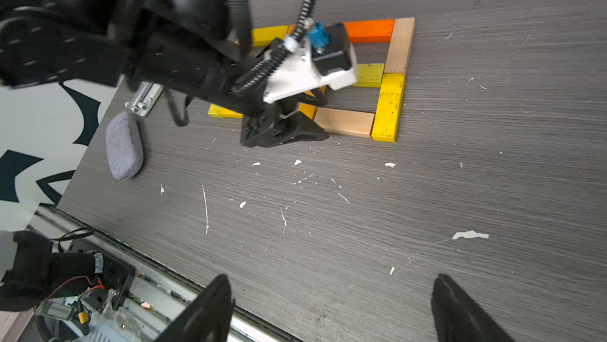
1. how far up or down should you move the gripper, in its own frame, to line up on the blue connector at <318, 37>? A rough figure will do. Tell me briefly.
It's 63 mm up.
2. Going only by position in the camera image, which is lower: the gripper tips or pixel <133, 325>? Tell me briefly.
In the camera image, pixel <133, 325> appears lower than the gripper tips.
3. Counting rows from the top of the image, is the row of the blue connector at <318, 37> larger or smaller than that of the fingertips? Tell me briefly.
The row number is smaller for the blue connector at <318, 37>.
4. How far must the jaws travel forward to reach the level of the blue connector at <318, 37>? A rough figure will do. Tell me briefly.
Around 160 mm to go.
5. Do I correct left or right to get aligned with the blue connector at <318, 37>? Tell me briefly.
That's left.
